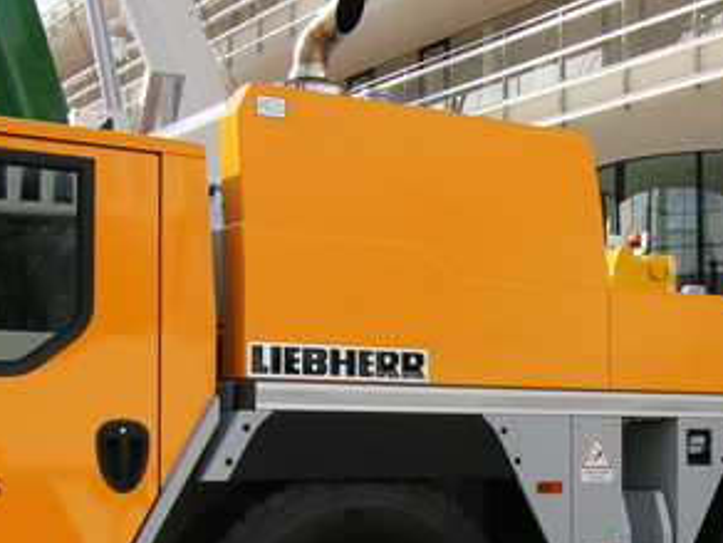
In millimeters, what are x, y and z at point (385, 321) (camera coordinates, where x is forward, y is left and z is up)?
(5690, -88, -174)

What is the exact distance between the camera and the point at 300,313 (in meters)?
5.55

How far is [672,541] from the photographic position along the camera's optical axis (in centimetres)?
612

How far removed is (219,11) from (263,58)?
5.27 m

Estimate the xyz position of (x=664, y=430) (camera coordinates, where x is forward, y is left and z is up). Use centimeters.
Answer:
(623, -119, -63)

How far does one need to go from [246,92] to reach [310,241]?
550 mm

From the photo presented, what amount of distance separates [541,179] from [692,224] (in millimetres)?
17730

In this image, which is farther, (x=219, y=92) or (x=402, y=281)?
(x=219, y=92)

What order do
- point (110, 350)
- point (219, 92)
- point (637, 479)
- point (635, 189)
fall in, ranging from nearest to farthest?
point (110, 350) < point (637, 479) < point (219, 92) < point (635, 189)

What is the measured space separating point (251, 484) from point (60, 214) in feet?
3.54

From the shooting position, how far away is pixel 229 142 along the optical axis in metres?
5.66

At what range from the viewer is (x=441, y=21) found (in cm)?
2936

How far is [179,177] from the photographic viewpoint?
18.1 feet

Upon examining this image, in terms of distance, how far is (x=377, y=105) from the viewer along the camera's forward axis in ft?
19.1

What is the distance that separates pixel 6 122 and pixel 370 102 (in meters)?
1.25

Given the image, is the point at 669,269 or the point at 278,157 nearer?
the point at 278,157

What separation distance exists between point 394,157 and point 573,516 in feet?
4.87

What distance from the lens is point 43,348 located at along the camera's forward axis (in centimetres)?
521

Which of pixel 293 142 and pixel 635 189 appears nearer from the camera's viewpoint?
pixel 293 142

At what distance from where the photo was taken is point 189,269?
5455mm

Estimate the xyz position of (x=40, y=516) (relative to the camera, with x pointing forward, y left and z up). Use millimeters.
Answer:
(5102, 950, -740)

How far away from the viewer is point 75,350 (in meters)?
5.24

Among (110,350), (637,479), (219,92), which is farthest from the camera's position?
(219,92)
